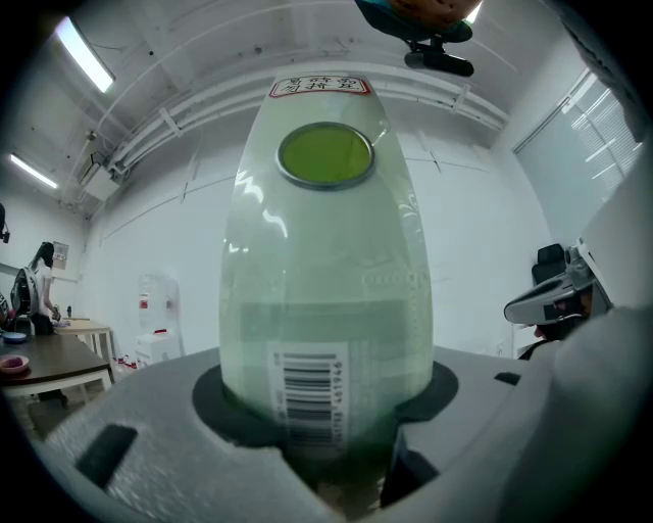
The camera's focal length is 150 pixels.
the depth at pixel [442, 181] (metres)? 1.119 m
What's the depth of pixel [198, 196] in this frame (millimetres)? 1127 mm
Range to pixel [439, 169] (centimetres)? 114.9 cm
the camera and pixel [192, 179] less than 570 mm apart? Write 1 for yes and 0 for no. 0
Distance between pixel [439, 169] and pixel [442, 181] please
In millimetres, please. 156 mm
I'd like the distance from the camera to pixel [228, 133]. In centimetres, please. 134.1 cm
